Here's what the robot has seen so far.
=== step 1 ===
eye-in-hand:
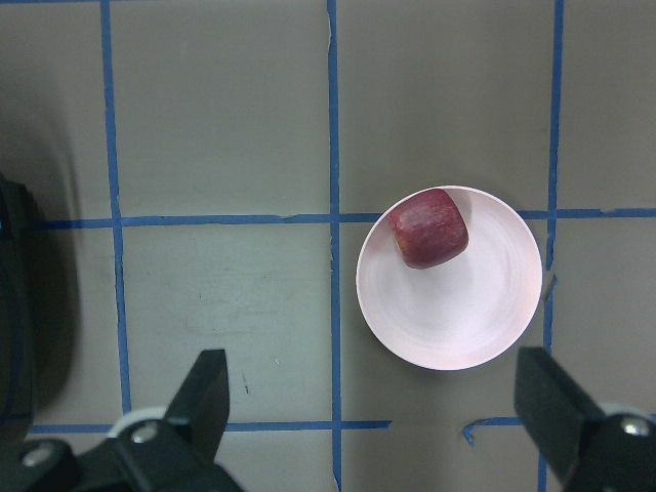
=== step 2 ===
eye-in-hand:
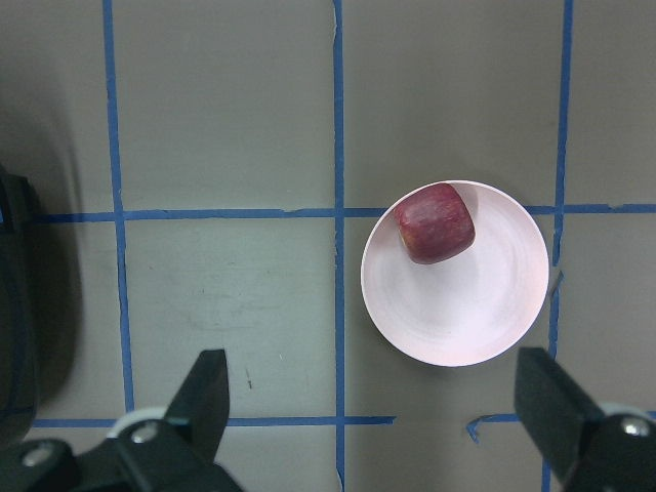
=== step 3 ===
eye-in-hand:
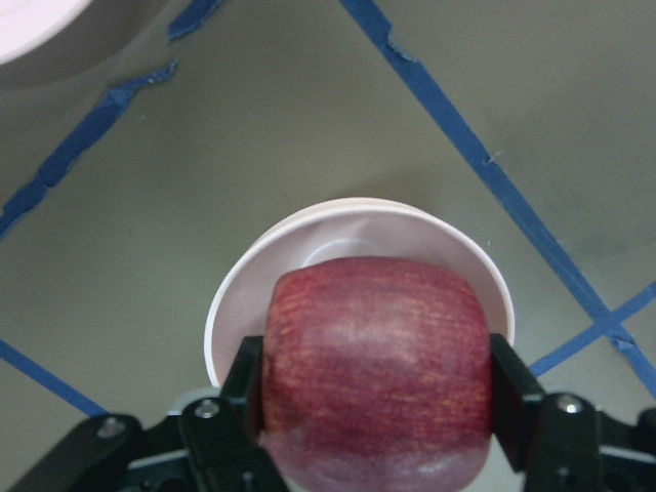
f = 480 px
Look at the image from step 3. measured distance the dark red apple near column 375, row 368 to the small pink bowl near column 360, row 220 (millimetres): 86
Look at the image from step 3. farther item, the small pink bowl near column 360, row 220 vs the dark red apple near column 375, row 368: small pink bowl
